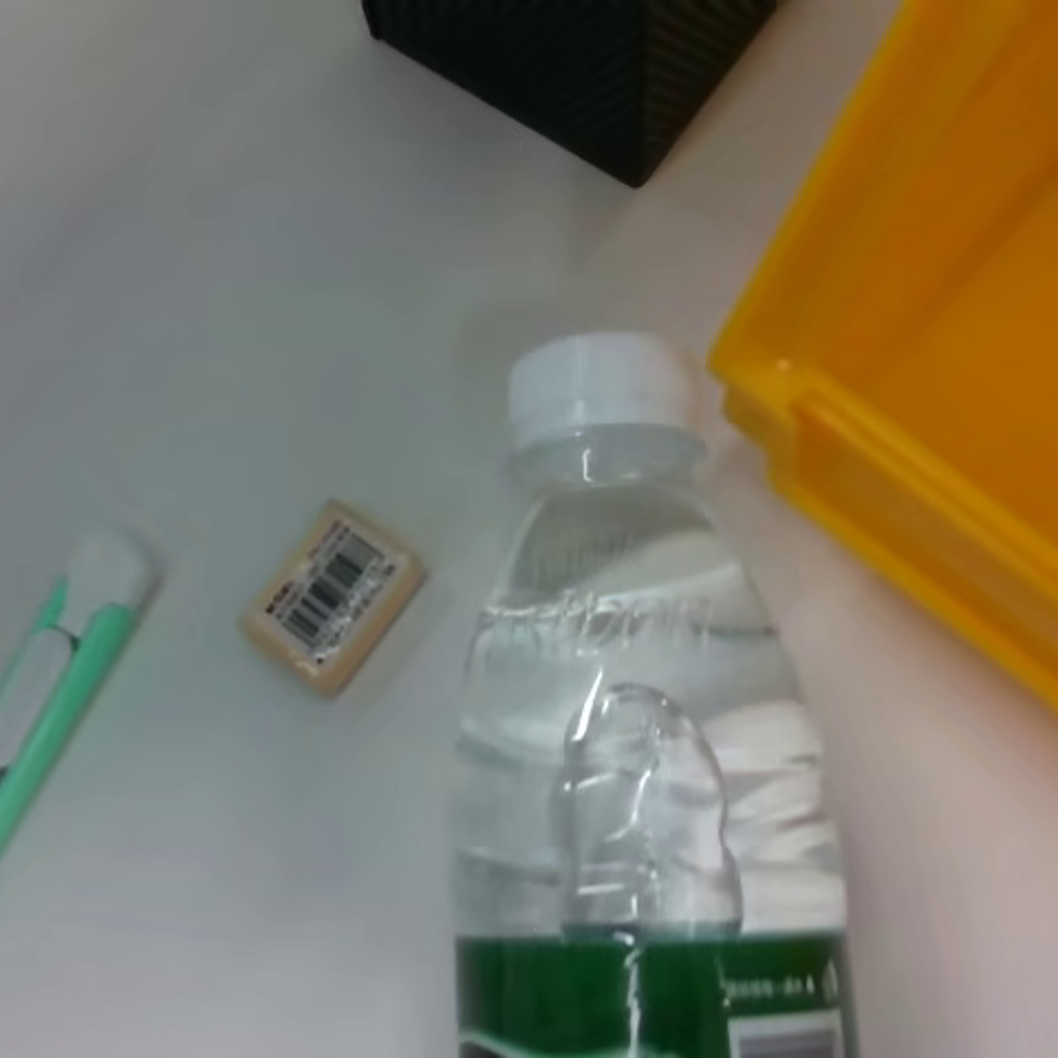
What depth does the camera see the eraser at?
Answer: 251 millimeters
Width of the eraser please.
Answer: 31 millimeters
